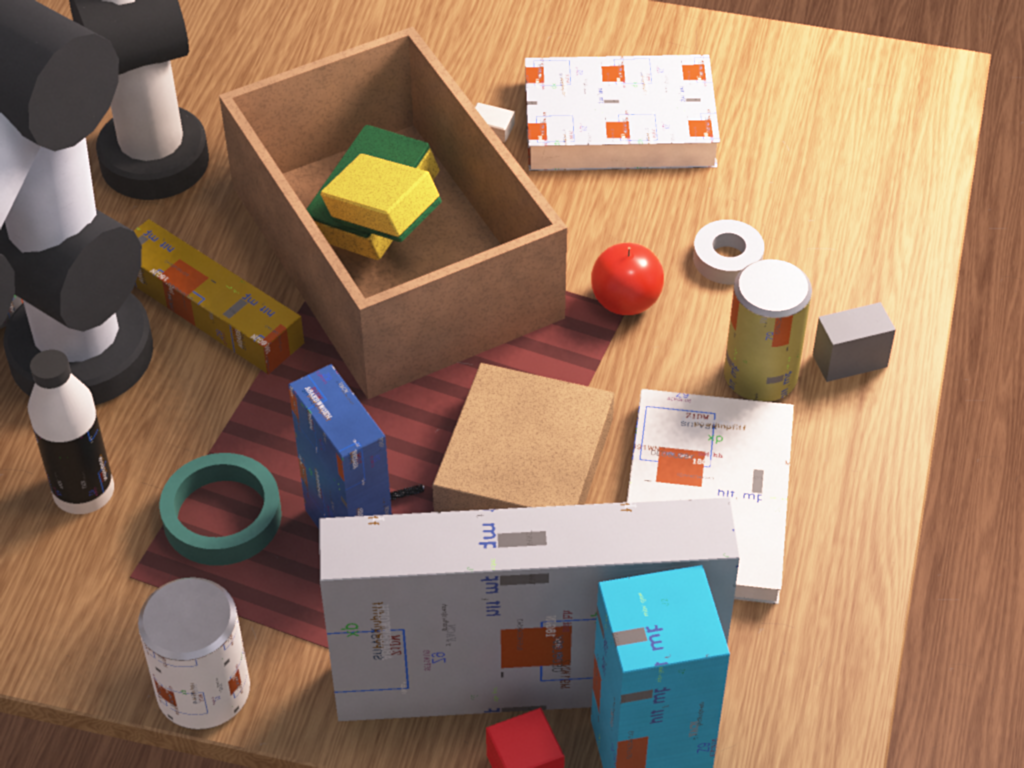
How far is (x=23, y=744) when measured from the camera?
2.66 meters

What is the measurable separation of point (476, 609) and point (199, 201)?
2.118ft

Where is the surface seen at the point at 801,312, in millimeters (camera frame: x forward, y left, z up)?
(1752, -245, 60)

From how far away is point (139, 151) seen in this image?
77.68 inches

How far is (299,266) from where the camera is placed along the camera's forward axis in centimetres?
188.1

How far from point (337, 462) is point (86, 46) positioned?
372 millimetres

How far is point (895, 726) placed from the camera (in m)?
2.67

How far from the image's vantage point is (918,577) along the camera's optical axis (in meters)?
2.82

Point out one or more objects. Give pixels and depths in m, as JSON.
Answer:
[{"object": "book", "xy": [721, 465], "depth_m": 1.764}]

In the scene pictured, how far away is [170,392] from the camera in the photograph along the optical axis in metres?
1.84

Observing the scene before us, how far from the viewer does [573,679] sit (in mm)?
1605

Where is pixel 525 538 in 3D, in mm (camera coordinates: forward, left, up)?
(1502, -10, -112)

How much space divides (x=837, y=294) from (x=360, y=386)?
17.71 inches

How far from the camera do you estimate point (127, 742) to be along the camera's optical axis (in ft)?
8.72

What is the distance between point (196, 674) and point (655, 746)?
0.35 meters

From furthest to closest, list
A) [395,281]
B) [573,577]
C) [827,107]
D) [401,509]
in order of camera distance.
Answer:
[827,107] > [395,281] > [401,509] > [573,577]

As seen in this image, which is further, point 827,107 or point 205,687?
point 827,107

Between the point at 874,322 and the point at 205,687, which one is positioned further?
the point at 874,322
